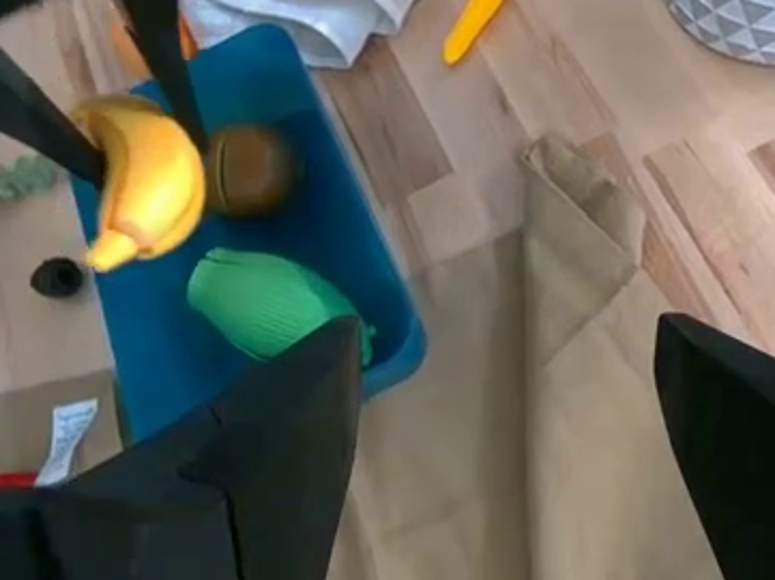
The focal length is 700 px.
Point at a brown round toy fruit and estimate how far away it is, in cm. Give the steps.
Pixel: (250, 166)
Edges: (251, 127), (251, 215)
Span in the image = 215 - 127 = 88 px
Actual span: about 4.4 cm
Depth = focal length * actual span / span in the image = 700 * 4.4 / 88 = 35.0 cm
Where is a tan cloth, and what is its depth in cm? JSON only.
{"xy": [520, 510], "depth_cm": 31.4}
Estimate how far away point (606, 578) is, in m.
0.30
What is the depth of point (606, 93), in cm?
37.3
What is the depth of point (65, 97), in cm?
42.9
